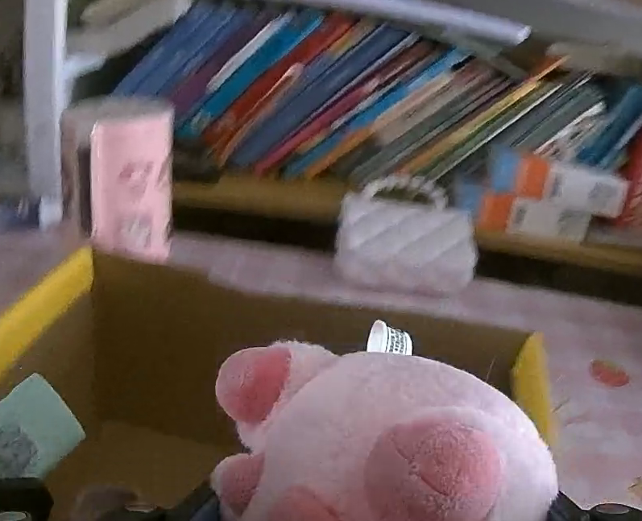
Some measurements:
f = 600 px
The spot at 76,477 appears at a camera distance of 31.6 centimetres.
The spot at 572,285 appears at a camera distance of 62.6 centimetres.
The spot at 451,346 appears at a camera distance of 28.7 centimetres.
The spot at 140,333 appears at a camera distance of 32.5 centimetres.
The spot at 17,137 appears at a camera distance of 76.6 centimetres.
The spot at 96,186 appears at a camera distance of 39.2 centimetres.
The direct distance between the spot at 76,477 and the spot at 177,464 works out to 6.2 centimetres.
